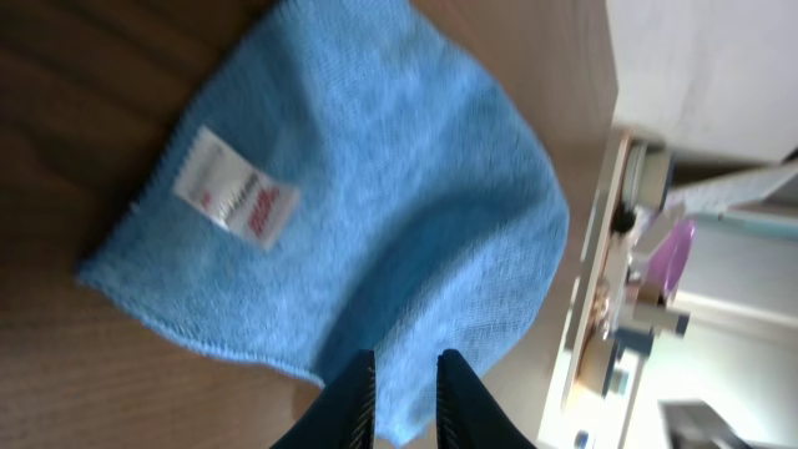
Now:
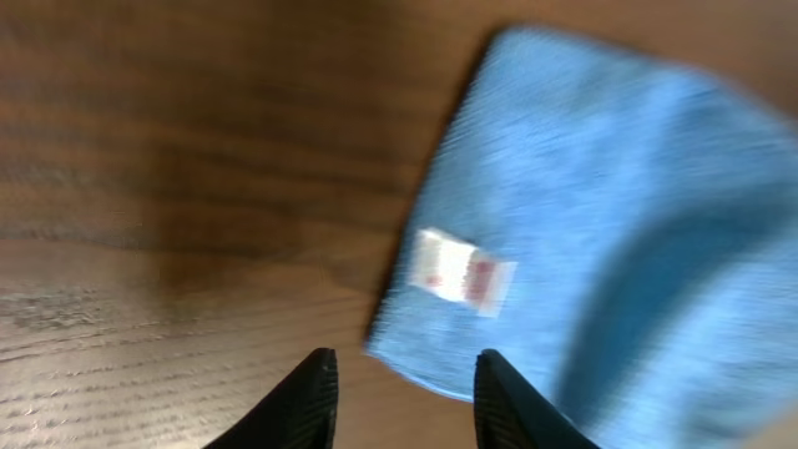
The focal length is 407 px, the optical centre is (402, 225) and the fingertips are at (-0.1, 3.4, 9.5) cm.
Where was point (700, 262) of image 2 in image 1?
[461, 240]
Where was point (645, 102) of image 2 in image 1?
[450, 80]
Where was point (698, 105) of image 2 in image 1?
[486, 98]
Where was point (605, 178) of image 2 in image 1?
[403, 140]
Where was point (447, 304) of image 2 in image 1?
[213, 230]
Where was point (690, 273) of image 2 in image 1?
[451, 249]
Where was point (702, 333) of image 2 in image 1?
[452, 298]
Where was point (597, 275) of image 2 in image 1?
[375, 235]
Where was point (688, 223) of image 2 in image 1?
[458, 201]
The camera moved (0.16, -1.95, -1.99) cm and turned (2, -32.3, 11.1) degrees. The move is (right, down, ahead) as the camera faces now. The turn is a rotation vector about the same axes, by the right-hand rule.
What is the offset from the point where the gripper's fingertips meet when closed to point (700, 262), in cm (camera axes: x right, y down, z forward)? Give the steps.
In image 1: (461, 240)
Lens distortion: too large to triangulate
Depth ≈ 17.0 cm
Right of the camera ≈ 12.6 cm
Down from the camera ≈ 1.6 cm
Offset = (right, down, depth) - fingertips = (12.6, 1.6, 17.0) - (-0.1, 3.4, 9.5) = (12.7, -1.8, 7.5) cm
Is that point where the fingertips would close? no
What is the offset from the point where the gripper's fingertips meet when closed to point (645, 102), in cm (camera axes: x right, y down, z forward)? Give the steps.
In image 1: (450, 80)
Lens distortion: small
With the camera's turn undone = (450, 80) rotated by (-2, 32.3, -11.1) degrees = (687, 29)
Shift in y = 29 - 102 = -73 px
Pixels from centre = 29 - 225 = -196 px
Depth = (focal length * move down - pixels from centre * move ahead) / shift = (407 * (-1.95) - (-196) * (-1.99)) / (-73) = (-793.65 - 390.04) / (-73) = -1183.69 / (-73) = 16.2 cm
Right of the camera = (x - centre x) * depth / focal length = (645 - 402) * 16.2 / 407 = 9.7 cm
Down from the camera = (y - centre y) * depth / focal length = (102 - 225) * 16.2 / 407 = -4.9 cm
Offset = (right, down, depth) - fingertips = (9.7, -4.9, 16.2) - (-0.1, 3.4, 9.5) = (9.8, -8.3, 6.7) cm
Is that point where the fingertips would close? no
